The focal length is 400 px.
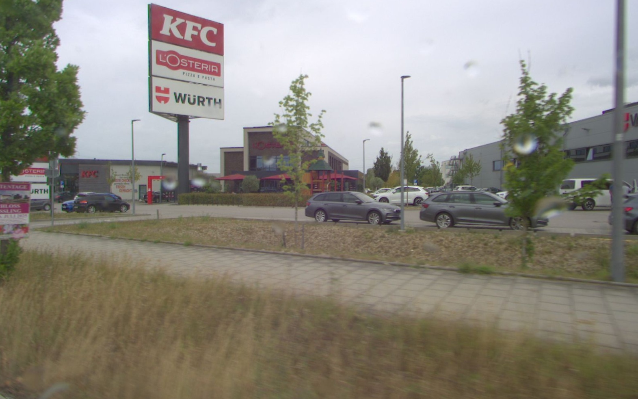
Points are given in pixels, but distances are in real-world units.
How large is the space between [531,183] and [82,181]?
67.2 m

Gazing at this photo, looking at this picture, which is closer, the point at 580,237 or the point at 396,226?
the point at 580,237

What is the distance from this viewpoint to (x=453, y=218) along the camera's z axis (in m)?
15.8

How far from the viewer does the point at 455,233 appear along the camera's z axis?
1527 cm

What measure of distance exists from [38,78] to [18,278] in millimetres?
3041

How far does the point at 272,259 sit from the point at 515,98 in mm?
6705

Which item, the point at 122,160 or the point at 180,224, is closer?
the point at 180,224

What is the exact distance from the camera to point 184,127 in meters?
43.1

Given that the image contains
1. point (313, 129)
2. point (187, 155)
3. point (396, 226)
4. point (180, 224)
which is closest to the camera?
point (313, 129)

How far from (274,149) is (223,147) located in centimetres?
711

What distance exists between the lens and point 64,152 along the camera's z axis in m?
6.77

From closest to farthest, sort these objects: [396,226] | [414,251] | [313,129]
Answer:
[313,129], [414,251], [396,226]

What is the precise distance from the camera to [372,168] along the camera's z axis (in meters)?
48.7

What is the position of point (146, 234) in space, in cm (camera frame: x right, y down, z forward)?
(-572, 112, 1308)

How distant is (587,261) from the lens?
476 inches

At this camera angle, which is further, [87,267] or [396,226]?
[396,226]

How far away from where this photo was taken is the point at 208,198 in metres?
42.0

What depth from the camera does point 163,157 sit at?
5128 cm

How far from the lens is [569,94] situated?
971 cm

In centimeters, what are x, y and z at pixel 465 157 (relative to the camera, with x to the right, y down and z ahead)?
(1757, -481, 4826)

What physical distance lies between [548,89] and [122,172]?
6254 centimetres

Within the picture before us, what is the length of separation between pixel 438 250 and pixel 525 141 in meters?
5.45

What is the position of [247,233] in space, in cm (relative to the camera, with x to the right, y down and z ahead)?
(-308, 140, 1719)
